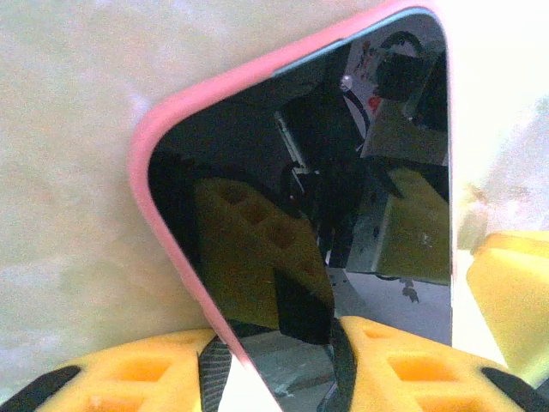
- Q: lateral offset of the phone @ x=288, y=178 from the end effector's fingertips.
- Best guess: 0.2 centimetres to the right.
- Relative to my fingertips, how far to the side is the pink case @ x=191, y=100?
- Estimate: 1.5 centimetres to the left.
- From the camera, how far is the phone @ x=288, y=178?
- Somewhere near 7.0 centimetres.
- need the TCP aimed at the phone @ x=288, y=178, camera frame up or down?
- Up, as the camera sees it.
